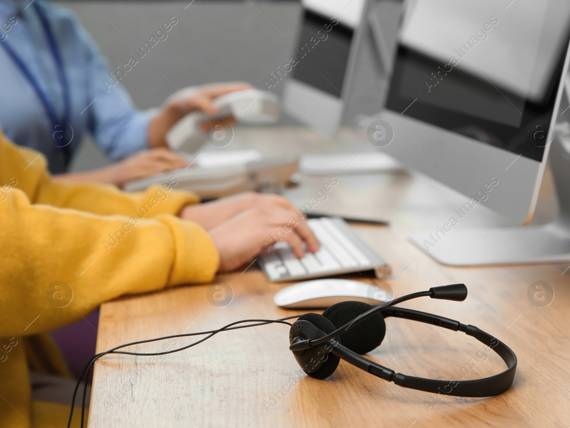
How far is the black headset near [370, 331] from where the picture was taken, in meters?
0.567
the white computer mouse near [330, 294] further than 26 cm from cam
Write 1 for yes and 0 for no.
1
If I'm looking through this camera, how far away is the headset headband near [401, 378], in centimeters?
50.7
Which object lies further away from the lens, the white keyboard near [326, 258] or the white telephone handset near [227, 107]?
white telephone handset
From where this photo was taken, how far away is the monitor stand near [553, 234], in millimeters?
810
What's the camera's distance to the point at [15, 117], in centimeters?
110.4
